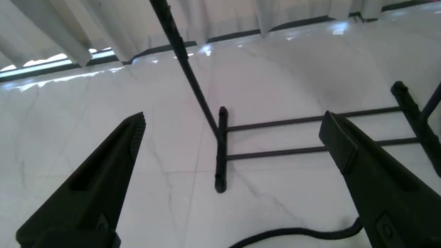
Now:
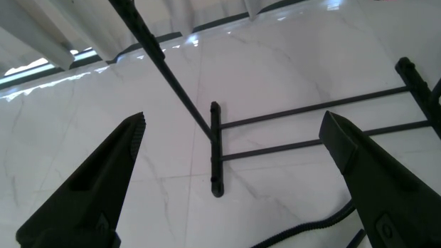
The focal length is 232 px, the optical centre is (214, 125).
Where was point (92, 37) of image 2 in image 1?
[113, 38]
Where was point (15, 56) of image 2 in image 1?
[36, 49]
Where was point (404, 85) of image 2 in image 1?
[397, 105]
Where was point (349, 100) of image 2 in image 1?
[347, 114]
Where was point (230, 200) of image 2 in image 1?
[231, 196]
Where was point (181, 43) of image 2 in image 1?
[195, 52]
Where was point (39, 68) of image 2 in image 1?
[57, 62]
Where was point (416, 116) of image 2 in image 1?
[406, 133]
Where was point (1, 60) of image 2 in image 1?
[22, 51]
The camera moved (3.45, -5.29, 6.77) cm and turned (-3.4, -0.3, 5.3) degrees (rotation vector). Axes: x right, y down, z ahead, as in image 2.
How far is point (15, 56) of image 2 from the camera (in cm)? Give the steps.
Same point in image 1: (36, 49)
Lens distortion: small
With the camera's turn undone = (36, 49) rotated by (3.4, 0.3, -5.3) degrees = (28, 51)
Parallax in x = 28 - 15 = 13 px
Pixels from centre = 28 - 214 = -186 px
Depth = (focal length × move right - pixels from centre × move ahead) / parallax = (232 × 3.45 - (-186) × 6.77) / 13 = (800.4 - (-1259.22)) / 13 = 2059.62 / 13 = 158.4 cm
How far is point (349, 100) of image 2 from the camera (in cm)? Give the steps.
Same point in image 1: (347, 114)
Lens distortion: small
With the camera's turn undone = (347, 114) rotated by (3.4, 0.3, -5.3) degrees = (347, 88)
Parallax in y = 88 - 100 = -12 px
Pixels from centre = 88 - 125 = -37 px
Depth = (focal length × move down - pixels from centre × move ahead) / parallax = (232 × (-5.29) - (-37) × 6.77) / (-12) = (-1227.28 - (-250.49)) / (-12) = -976.79 / (-12) = 81.4 cm
